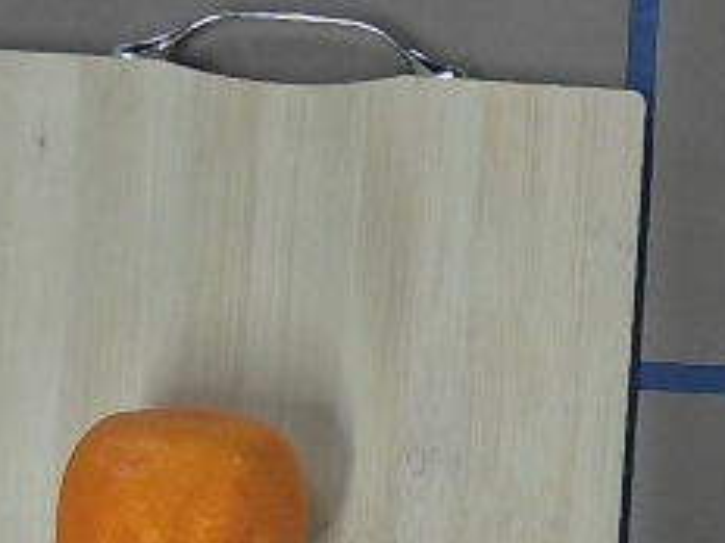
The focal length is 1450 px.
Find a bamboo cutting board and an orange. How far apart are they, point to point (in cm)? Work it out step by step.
Bamboo cutting board: at (385, 269), depth ~ 48.6 cm
Orange: at (182, 510), depth ~ 41.9 cm
Offset in the image plane ~ 8.9 cm
Depth offset = 48.6 - 41.9 = 6.7 cm
Distance = sqrt(offset in the image plane**2 + depth offset**2) = sqrt(8.9**2 + 6.7**2) = 11.1 cm
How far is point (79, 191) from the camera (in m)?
0.49
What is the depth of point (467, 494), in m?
0.49
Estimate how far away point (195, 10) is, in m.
0.49
